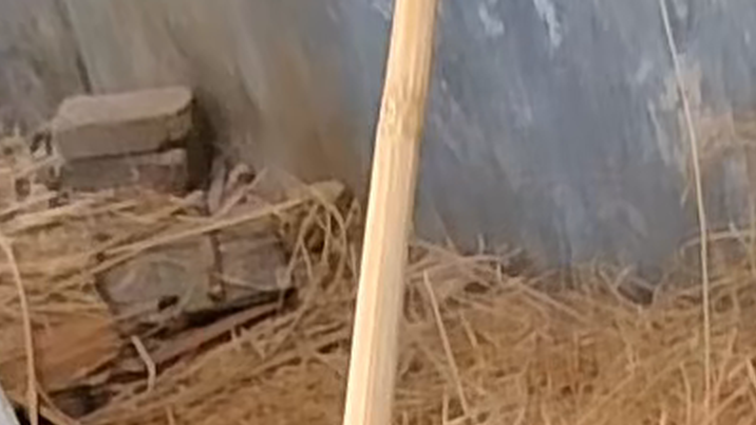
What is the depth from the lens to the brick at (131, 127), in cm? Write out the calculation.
Opposite edges: (51, 130), (192, 116)
True size parallel to the image plane ≈ 22.4 cm
Size in pixels = √((192 − 51)² + (130 − 116)²) = 142 px
Focal length ≈ 1160 px
Distance from the camera = focal length × true size ÷ size in pixels = 1160 × 22.4 ÷ 142 = 183.0 cm
